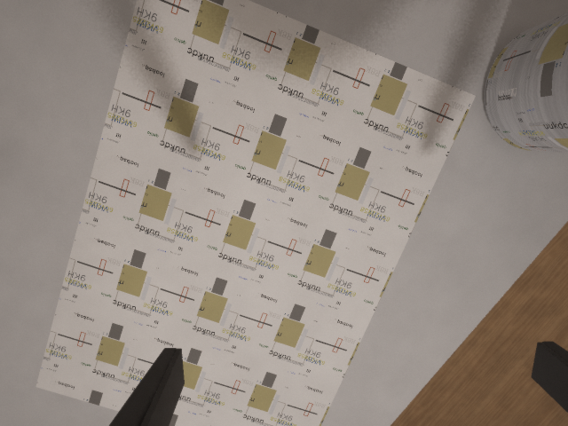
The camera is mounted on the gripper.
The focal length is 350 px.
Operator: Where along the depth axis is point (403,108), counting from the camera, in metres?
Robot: 0.216 m
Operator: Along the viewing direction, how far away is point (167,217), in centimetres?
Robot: 22.8 cm
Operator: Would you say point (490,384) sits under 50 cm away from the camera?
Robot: no
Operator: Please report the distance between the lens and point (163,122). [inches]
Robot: 8.4 in
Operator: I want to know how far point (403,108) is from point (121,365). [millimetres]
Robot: 263 mm
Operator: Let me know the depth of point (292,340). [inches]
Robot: 9.8 in
